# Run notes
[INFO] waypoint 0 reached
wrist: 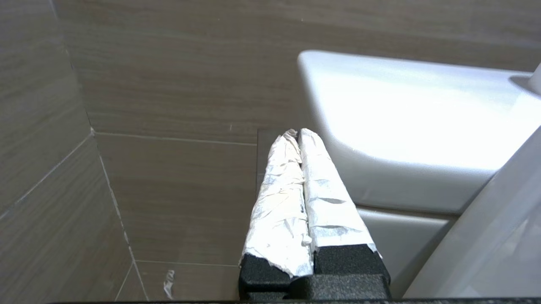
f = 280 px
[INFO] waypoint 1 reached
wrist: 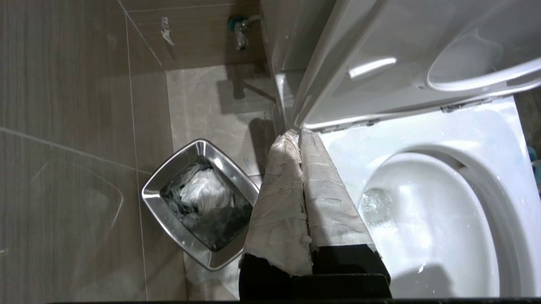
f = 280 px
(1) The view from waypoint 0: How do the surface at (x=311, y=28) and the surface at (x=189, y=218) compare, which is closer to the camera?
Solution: The surface at (x=311, y=28) sits closer.
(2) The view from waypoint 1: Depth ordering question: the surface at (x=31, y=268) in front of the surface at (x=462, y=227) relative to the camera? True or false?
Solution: true
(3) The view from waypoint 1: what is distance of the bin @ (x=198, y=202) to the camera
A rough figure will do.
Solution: Its depth is about 0.60 m.
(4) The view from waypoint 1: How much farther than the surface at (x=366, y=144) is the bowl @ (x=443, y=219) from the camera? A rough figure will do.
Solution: Just about 0.11 m.
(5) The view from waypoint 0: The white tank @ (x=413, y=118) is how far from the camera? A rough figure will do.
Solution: Estimated at 0.16 m.
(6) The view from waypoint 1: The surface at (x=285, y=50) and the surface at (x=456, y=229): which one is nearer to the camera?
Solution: The surface at (x=285, y=50) is closest.
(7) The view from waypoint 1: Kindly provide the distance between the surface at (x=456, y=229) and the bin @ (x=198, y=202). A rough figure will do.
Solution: That's roughly 0.54 m.
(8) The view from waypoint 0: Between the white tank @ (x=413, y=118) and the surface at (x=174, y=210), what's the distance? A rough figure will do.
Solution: I'd say 0.48 m.
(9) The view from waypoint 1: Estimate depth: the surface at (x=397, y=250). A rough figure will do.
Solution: Close to 0.59 m.
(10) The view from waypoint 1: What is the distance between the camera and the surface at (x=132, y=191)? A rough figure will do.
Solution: Close to 0.53 m.
